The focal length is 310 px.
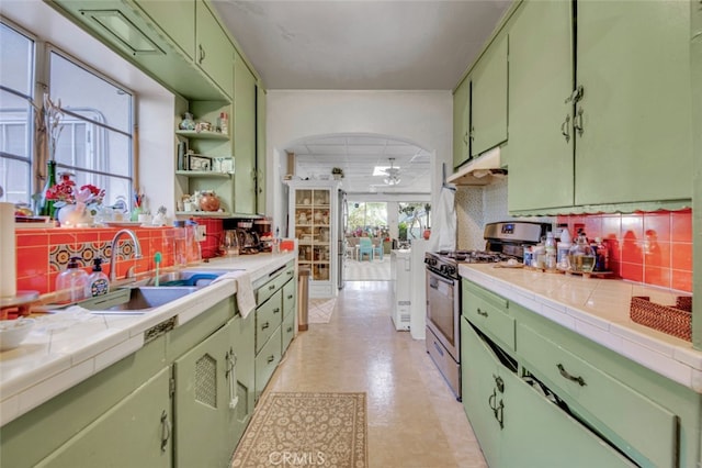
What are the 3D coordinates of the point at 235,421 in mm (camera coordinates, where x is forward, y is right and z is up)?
(1633, -609, -984)

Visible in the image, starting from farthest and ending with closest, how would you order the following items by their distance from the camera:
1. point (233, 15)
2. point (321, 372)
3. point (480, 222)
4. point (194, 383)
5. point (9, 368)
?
point (480, 222), point (321, 372), point (233, 15), point (194, 383), point (9, 368)

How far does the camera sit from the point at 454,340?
2.15 m

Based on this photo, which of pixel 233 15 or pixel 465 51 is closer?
pixel 233 15

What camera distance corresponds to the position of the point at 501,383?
4.55 feet

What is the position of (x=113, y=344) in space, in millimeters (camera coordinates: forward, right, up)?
(783, -600, -278)

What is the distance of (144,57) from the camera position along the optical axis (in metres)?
1.72

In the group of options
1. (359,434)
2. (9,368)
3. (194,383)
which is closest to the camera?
(9,368)

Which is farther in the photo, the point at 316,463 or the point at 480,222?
the point at 480,222

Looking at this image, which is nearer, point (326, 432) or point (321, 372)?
point (326, 432)

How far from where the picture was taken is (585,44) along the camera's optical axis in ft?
4.23

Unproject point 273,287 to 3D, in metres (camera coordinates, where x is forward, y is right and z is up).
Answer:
(2.38, -0.59, -0.41)

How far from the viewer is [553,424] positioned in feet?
3.30

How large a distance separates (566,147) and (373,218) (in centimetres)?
1109

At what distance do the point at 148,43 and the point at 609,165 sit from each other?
85.3 inches

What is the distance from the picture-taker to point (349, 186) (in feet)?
32.0

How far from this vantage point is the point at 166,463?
1009 mm

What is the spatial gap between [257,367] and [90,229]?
123 centimetres

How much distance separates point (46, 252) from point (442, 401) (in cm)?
235

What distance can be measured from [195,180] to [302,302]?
1.79m

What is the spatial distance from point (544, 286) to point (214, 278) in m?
1.72

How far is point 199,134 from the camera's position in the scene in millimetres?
2307

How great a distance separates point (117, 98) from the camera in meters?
2.03
